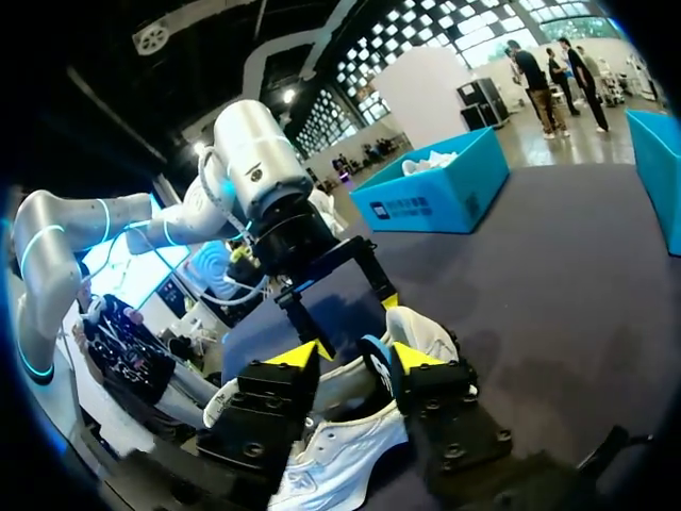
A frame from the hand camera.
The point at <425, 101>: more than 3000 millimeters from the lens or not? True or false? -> true
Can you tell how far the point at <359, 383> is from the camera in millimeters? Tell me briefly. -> Its depth is about 200 millimeters.
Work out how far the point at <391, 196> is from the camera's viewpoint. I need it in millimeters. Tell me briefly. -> Maybe 512 millimeters.
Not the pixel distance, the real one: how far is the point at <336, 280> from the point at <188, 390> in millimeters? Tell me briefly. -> I'd say 1272 millimeters.
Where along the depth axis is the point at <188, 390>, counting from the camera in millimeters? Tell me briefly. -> It's roughly 918 millimeters from the lens.
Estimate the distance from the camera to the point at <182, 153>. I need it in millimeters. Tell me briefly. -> 4408 millimeters, roughly.
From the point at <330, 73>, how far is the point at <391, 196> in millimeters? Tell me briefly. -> Around 8097 millimeters.
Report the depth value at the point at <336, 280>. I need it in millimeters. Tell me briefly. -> I'd say 577 millimeters.
